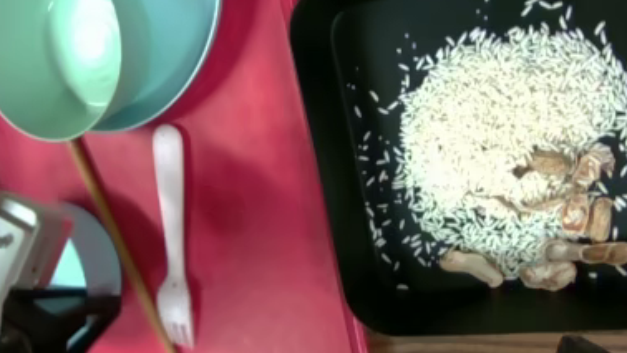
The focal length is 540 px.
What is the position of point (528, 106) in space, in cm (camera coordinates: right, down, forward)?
(10.7, -3.5, 27.2)

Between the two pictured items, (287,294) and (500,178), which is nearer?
(500,178)

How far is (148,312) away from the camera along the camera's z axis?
38.5 cm

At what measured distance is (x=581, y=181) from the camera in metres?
0.271

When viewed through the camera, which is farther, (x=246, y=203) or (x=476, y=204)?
(x=246, y=203)

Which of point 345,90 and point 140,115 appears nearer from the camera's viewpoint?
point 345,90

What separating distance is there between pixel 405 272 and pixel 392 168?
0.062m

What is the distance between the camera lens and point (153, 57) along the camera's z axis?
334mm

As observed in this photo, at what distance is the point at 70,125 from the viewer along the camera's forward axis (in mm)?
343

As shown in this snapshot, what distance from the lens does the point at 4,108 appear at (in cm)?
33.6

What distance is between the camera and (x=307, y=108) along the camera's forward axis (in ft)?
0.913

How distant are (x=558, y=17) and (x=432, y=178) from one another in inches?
3.98

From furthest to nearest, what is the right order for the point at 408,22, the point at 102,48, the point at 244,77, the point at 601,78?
1. the point at 102,48
2. the point at 244,77
3. the point at 408,22
4. the point at 601,78

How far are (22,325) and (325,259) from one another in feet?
0.552

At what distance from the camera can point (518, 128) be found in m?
0.275

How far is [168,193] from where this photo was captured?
1.156ft

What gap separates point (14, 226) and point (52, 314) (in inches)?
2.28

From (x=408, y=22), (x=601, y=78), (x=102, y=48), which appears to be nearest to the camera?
(x=601, y=78)

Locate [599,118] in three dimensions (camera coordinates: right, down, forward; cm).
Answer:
(13.9, -2.8, 26.5)

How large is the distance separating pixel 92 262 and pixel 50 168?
8.1 centimetres

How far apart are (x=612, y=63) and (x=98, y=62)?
0.303m

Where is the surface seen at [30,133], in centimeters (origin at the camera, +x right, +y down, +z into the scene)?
(-18.0, -2.8, 33.3)

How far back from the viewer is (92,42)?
1.156 feet
